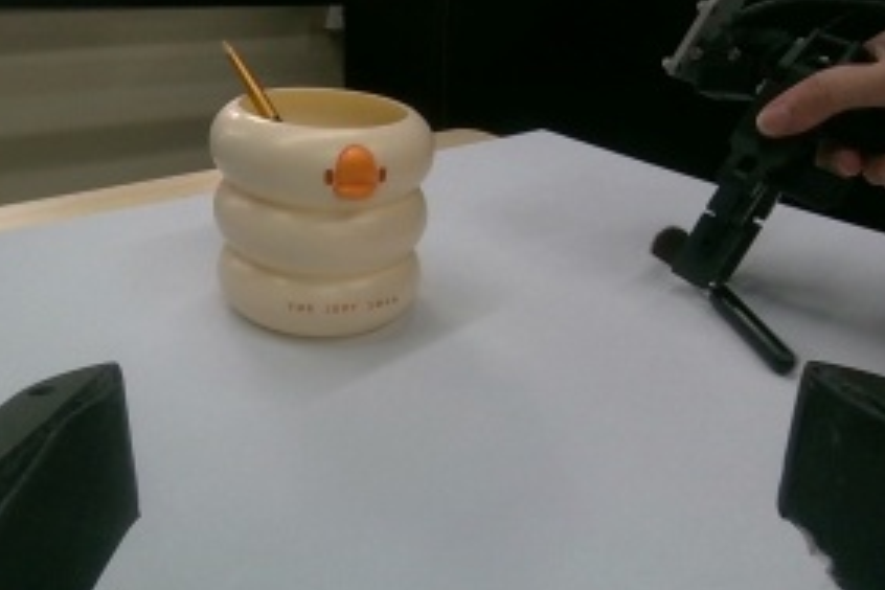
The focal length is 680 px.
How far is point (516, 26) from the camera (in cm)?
130.8
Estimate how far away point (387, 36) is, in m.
1.471
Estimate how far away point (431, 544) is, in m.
0.221
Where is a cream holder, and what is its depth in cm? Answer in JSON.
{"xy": [324, 171], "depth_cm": 27.4}
